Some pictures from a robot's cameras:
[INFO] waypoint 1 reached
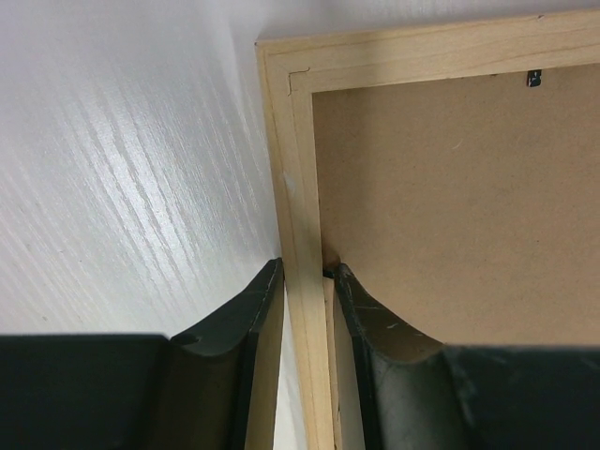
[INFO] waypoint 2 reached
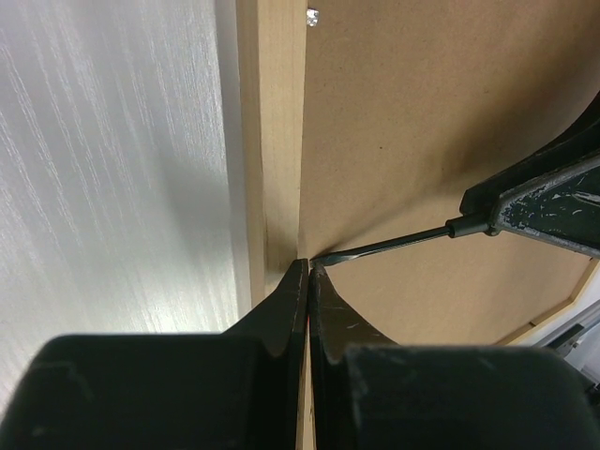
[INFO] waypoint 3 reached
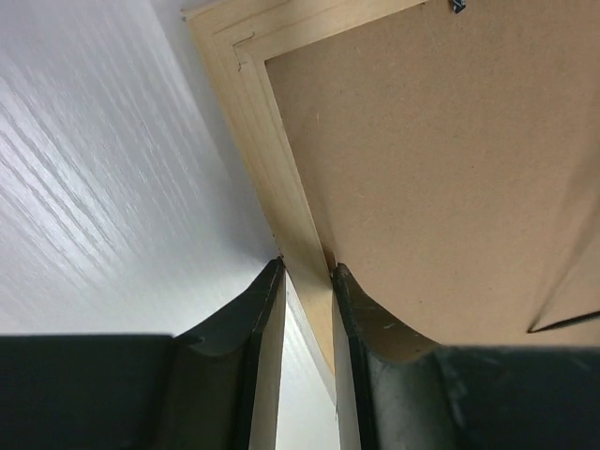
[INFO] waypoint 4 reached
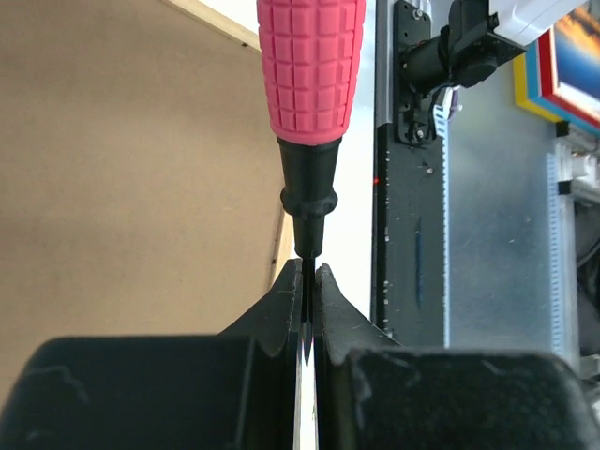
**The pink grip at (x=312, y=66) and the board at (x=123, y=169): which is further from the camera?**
board

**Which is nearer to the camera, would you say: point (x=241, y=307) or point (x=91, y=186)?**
point (x=91, y=186)

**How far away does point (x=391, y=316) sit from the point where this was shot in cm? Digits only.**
45.6

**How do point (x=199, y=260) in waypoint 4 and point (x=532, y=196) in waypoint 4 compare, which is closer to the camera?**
point (x=199, y=260) in waypoint 4

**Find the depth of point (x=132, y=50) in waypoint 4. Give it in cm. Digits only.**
29.4

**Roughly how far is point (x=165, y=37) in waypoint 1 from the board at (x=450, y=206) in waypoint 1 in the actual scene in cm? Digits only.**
11.8

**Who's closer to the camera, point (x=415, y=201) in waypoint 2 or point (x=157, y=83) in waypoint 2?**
point (x=157, y=83) in waypoint 2

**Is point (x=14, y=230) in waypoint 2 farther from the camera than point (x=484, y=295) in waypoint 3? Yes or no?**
no

